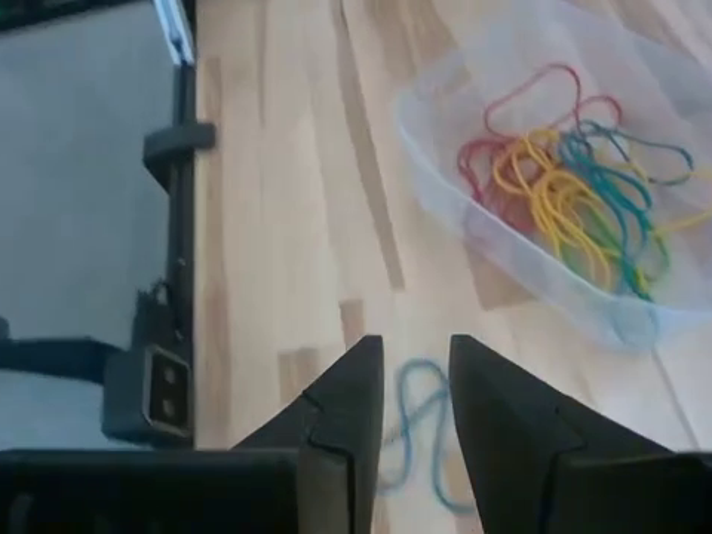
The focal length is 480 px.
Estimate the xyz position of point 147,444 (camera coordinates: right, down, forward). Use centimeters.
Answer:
(-11.3, 9.6, 26.2)

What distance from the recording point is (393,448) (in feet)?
0.884

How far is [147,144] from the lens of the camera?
40.1 centimetres

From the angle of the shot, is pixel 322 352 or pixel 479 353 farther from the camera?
pixel 322 352

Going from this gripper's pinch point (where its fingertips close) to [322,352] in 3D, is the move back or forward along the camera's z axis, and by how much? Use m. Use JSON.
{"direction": "forward", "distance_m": 0.193}

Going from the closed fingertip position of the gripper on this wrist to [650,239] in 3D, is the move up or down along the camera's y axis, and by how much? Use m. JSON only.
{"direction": "up", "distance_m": 0.037}

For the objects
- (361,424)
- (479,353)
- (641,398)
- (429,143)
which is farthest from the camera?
(429,143)

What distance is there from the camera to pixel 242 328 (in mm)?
318

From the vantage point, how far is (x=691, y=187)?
31.3 cm

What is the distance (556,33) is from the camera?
0.394m

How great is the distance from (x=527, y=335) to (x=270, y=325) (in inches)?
6.35

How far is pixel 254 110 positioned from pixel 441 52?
165 mm

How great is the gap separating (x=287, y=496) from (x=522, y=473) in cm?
4.4

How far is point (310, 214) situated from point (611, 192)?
8.17 inches

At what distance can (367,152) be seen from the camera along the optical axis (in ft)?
1.208

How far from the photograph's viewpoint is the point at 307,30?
444 millimetres

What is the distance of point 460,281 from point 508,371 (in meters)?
0.229

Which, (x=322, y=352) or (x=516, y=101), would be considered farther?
(x=516, y=101)

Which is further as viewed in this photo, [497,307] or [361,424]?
[497,307]

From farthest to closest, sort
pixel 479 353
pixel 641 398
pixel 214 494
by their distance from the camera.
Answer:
pixel 641 398 → pixel 479 353 → pixel 214 494

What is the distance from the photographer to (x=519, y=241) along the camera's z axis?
0.315m

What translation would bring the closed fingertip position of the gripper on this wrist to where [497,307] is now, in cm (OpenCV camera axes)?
(7.4, 0.6, 18.8)

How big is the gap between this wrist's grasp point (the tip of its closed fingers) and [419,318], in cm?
19.5

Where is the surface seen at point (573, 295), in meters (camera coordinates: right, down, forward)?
(0.135, 0.018, 0.293)

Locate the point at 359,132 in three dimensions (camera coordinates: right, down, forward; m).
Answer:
(0.003, -0.105, 0.378)

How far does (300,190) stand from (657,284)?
0.247 meters

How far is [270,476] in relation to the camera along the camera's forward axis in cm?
3.6
